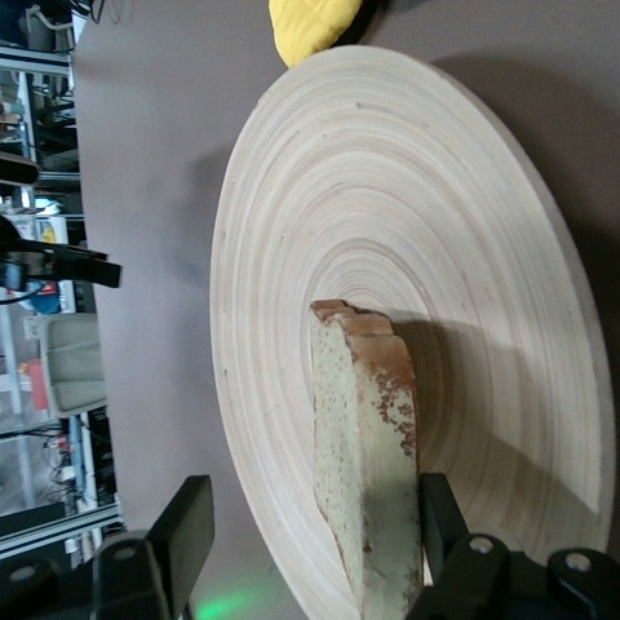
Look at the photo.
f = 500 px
Is the plate at (359, 180) within 2 inches of the gripper's line of approach?
no
What lateral offset do the fingertips have to make up to be aligned with the toast at (364, 426) (inches)? Leave out the unit. Use signs: + is right.
+0.6
How much more forward travel do the fingers need to be level with the plate at (359, 180) (inches)? Leave out the unit.
3.6
